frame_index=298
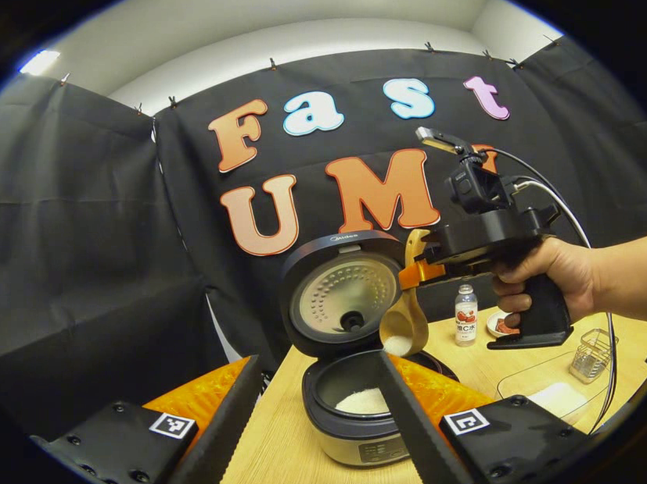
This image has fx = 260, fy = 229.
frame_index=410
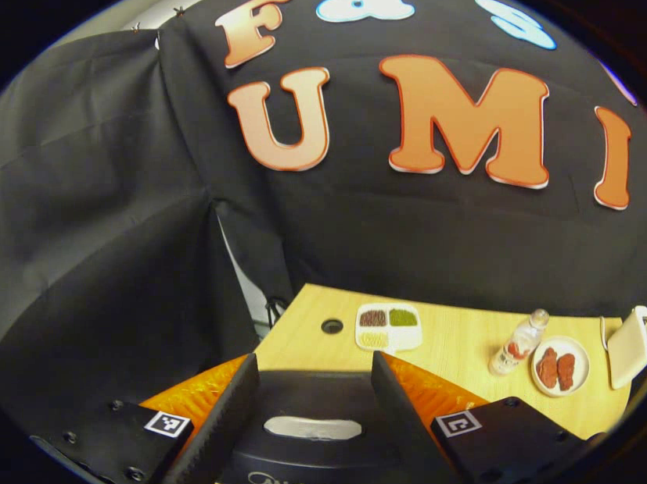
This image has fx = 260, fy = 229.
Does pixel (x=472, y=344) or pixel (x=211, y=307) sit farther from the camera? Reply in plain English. Of pixel (x=472, y=344) and pixel (x=211, y=307), the more remote from the camera is pixel (x=211, y=307).
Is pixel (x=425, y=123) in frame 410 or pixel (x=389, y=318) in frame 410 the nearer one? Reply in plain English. In the comparison between pixel (x=425, y=123) in frame 410 and pixel (x=389, y=318) in frame 410, the closer to the camera is pixel (x=425, y=123) in frame 410.
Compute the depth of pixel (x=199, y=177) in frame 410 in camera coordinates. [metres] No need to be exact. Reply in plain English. Pixel (x=199, y=177) in frame 410 has a depth from the camera of 0.78 meters.
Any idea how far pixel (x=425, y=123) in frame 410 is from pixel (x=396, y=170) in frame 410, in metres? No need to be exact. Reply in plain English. The distance from pixel (x=425, y=123) in frame 410 to pixel (x=396, y=170) in frame 410 is 0.14 meters.
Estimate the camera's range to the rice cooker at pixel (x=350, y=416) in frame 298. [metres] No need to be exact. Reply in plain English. From the lens, the rice cooker at pixel (x=350, y=416) in frame 298 is about 0.23 meters away.
